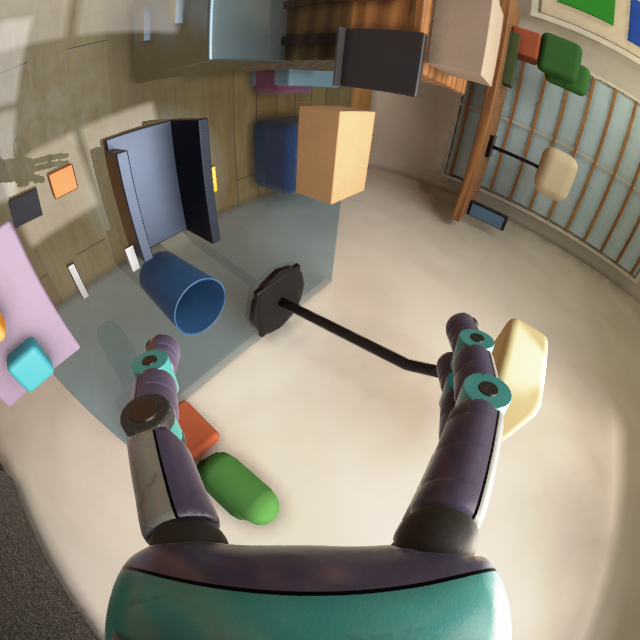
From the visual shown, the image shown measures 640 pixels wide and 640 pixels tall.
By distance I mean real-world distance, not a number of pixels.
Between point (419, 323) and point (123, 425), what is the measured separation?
0.910 m

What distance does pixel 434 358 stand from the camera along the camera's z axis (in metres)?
0.800

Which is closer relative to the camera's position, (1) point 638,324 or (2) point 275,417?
(2) point 275,417

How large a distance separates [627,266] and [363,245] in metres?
1.858

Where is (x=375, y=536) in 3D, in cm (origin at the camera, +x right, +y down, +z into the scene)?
(11.1, 43.2, 46.7)

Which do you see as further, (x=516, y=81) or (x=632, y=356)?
(x=516, y=81)

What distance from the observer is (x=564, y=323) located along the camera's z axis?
964 mm

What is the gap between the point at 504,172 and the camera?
1470 millimetres

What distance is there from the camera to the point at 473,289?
1054 mm

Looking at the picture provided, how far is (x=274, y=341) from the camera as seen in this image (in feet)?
2.648

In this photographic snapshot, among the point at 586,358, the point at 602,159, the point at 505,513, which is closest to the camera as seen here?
the point at 505,513

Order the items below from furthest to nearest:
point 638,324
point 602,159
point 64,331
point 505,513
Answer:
point 638,324 → point 602,159 → point 505,513 → point 64,331

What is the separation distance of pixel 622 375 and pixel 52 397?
82.77 inches

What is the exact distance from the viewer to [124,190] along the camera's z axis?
259 millimetres

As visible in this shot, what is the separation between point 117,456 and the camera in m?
0.521

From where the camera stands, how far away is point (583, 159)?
1059 millimetres

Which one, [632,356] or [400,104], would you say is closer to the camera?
[632,356]

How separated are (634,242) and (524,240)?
852mm

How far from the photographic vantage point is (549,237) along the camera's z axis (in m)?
1.550

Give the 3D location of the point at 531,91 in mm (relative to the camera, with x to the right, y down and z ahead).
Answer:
(1258, -1359, 1033)

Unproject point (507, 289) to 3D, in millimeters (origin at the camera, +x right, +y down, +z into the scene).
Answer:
(809, -132, 1083)

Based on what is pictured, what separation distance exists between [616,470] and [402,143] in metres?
2.295

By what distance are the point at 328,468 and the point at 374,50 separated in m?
0.894
